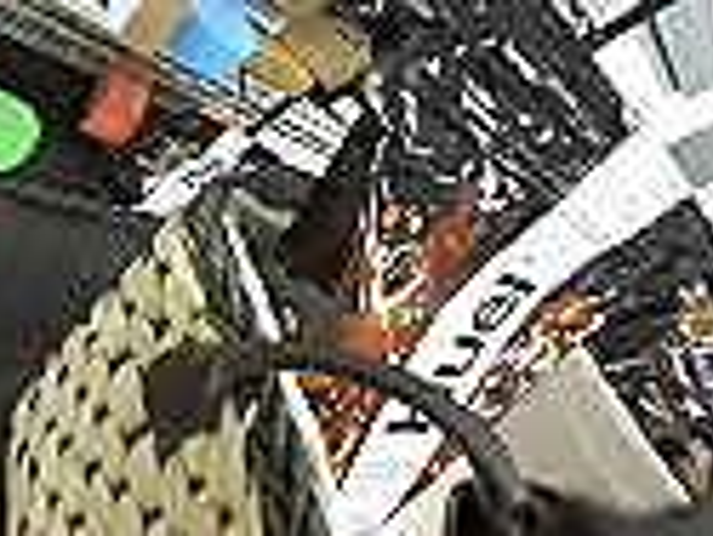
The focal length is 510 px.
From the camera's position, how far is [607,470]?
1.276 feet

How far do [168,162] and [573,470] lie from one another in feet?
2.757

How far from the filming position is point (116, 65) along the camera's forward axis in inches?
39.59

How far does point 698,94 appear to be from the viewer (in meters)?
1.471

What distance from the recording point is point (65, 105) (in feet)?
3.786

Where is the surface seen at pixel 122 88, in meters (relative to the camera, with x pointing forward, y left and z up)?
(0.981, 0.425, 0.329)

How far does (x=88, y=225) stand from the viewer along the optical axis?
3.863 feet

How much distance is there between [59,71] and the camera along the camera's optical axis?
1.160 meters

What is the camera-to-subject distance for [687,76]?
141.0 centimetres

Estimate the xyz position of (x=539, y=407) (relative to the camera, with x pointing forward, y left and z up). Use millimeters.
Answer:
(406, -150, -115)

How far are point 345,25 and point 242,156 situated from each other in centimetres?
29.7

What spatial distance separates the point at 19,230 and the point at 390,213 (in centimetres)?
110.1

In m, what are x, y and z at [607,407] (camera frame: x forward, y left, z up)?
(0.391, -0.201, -0.112)

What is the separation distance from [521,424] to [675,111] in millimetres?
1644

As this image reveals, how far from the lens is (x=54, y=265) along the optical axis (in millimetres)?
1088

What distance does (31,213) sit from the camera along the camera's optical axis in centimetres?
109.5
